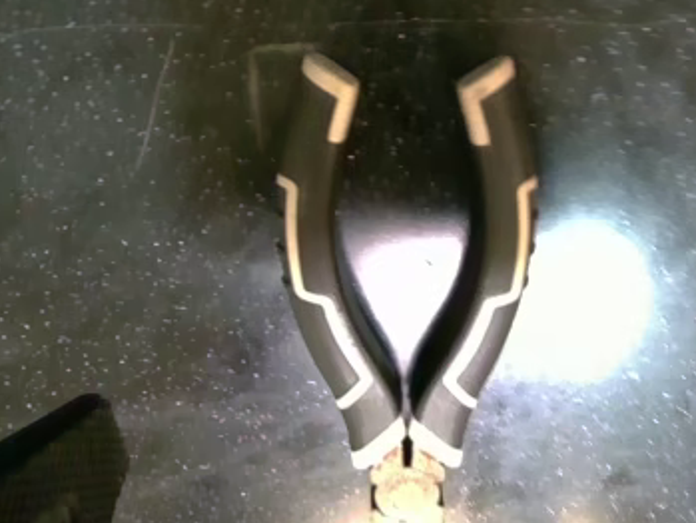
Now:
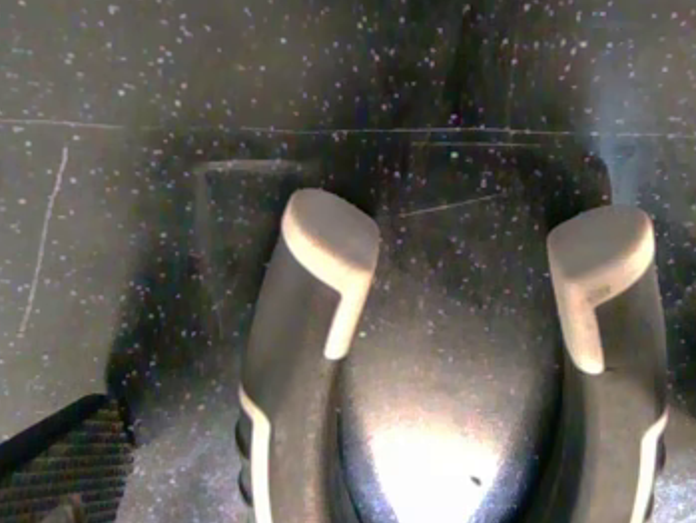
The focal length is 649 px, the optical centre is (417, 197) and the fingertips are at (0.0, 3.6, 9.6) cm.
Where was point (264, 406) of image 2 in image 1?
[293, 177]
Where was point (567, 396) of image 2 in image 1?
[475, 178]
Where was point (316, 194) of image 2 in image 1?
[320, 55]
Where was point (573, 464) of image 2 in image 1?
[481, 221]
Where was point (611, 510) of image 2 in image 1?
[505, 241]
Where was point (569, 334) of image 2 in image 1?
[468, 124]
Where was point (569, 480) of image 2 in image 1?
[480, 230]
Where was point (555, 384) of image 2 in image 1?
[470, 184]
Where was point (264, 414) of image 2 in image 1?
[293, 182]
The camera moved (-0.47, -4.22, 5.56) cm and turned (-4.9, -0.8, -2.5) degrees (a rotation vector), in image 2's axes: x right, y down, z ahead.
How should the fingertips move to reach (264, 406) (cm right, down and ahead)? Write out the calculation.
Match in image 1: (293, 177)
Lens distortion: small
With the camera's turn undone = (293, 177) rotated by (4.9, 0.8, 2.5) degrees = (304, 116)
Disparity in y = 116 - 406 = -290 px
Pixels from centre = 116 - 197 = -81 px
Depth = (focal length * move down - pixels from centre * move ahead) / disparity = (649 * (-4.22) - (-81) * 5.56) / (-290) = (-2738.78 - (-450.36)) / (-290) = -2288.42 / (-290) = 7.9 cm
Right of the camera = (x - centre x) * depth / focal length = (264 - 417) * 7.9 / 649 = -1.9 cm
Down from the camera = (y - centre y) * depth / focal length = (406 - 197) * 7.9 / 649 = 2.5 cm
From the fingertips = (right, down, depth) - fingertips = (-1.9, 2.5, 7.9) - (0.0, 3.6, 9.6) = (-1.9, -1.1, -1.7) cm
Would closing now pinch that exact spot? maybe
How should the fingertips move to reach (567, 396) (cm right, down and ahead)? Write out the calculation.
Match in image 1: (475, 178)
Lens distortion: small
With the camera's turn undone = (475, 178) rotated by (4.9, 0.8, 2.5) degrees = (487, 125)
Disparity in y = 125 - 396 = -271 px
Pixels from centre = 125 - 197 = -72 px
Depth = (focal length * move down - pixels from centre * move ahead) / disparity = (649 * (-4.22) - (-72) * 5.56) / (-271) = (-2738.78 - (-400.32)) / (-271) = -2338.46 / (-271) = 8.6 cm
Right of the camera = (x - centre x) * depth / focal length = (567 - 417) * 8.6 / 649 = 2.0 cm
Down from the camera = (y - centre y) * depth / focal length = (396 - 197) * 8.6 / 649 = 2.6 cm
From the fingertips = (right, down, depth) - fingertips = (2.0, 2.6, 8.6) - (0.0, 3.6, 9.6) = (2.0, -1.0, -1.0) cm
Would closing now pinch that exact spot? maybe
